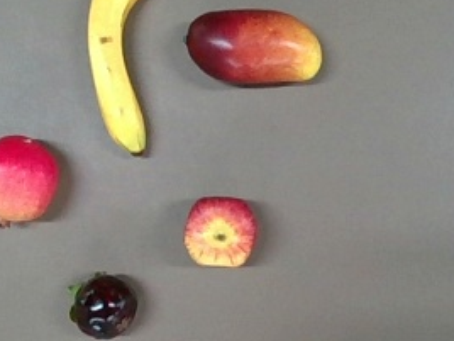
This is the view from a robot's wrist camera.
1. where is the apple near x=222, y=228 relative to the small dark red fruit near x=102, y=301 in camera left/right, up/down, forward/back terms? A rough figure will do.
Right by 11 centimeters, then up by 7 centimeters, then back by 3 centimeters.
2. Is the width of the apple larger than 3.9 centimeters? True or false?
True.
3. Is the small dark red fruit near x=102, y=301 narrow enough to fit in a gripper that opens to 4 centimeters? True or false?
False.
